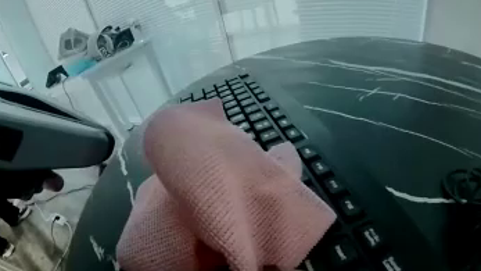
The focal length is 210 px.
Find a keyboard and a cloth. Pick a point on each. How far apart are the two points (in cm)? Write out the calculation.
Keyboard: at (356, 253), depth ≈ 10.4 cm
Cloth: at (221, 200), depth ≈ 10.8 cm
Difference across the image ≈ 8.0 cm
Depth difference = 10.8 - 10.4 = 0.4 cm
Straight-line distance = sqrt(difference across the image^2 + depth difference^2) = sqrt(8.0^2 + 0.4^2) = 8.0 cm
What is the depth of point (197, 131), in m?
0.120
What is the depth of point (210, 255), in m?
0.107
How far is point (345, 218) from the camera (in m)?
0.120
